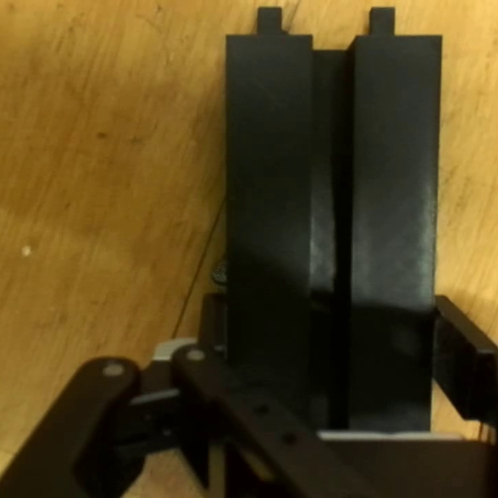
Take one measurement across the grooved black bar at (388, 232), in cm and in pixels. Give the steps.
Real size ≈ 2.5 cm
Endpoints: (352, 232), (435, 233)
Size in the image = √((435 − 352)² + (233 − 232)²) = 83 px
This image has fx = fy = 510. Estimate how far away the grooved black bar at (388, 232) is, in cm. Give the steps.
Distance = focal length × real size / size in the image = 510 × 2.5 / 83 = 15.4 cm
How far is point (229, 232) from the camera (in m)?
0.15
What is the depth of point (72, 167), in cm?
16.3
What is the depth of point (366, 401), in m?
0.16
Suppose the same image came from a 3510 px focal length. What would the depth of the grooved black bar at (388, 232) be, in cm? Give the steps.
Distance = focal length × real size / size in the image = 3510 × 2.5 / 83 = 105.7 cm
